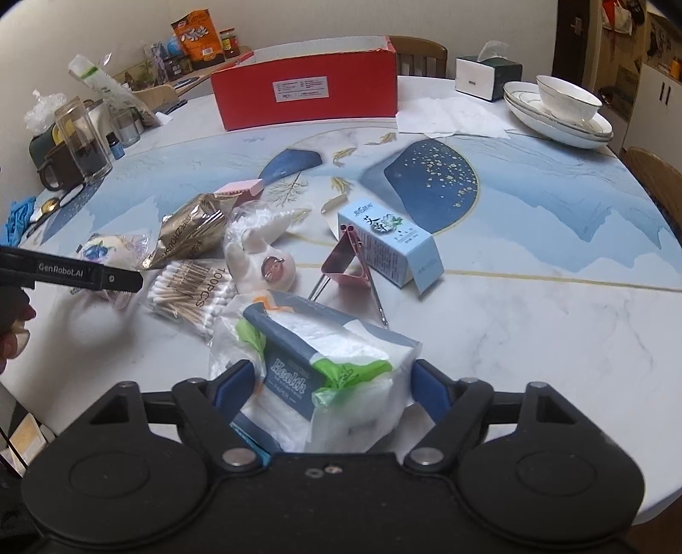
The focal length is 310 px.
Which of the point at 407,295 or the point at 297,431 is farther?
the point at 407,295

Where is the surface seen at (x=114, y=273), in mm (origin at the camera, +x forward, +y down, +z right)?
(201, -13, -169)

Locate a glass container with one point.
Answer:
[83, 141]

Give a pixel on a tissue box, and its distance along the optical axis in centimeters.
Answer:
[486, 77], 43.5 centimeters

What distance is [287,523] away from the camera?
0.040m

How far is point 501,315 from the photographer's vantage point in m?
0.202

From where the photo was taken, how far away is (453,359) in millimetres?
188

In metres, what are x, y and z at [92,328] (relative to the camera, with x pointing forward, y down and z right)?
(0.235, 0.035, -0.228)

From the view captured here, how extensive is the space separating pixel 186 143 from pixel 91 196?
0.650 ft

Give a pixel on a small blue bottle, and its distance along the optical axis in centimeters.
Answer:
[115, 147], 49.3 centimeters

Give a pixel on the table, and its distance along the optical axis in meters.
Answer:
[533,298], 0.207 meters

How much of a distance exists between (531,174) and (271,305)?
34.4cm

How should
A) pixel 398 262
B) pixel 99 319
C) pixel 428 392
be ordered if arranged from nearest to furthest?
pixel 428 392 → pixel 398 262 → pixel 99 319

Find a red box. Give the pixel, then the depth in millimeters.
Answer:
(307, 92), 403 millimeters

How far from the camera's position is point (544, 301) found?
8.01 inches

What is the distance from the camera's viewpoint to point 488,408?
78 mm

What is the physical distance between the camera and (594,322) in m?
0.185

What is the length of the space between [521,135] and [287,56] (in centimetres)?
47.2

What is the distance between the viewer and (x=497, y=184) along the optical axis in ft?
0.976

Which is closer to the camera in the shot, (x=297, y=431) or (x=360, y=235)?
(x=297, y=431)

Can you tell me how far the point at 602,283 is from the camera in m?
0.205

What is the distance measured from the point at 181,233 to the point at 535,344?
0.936ft
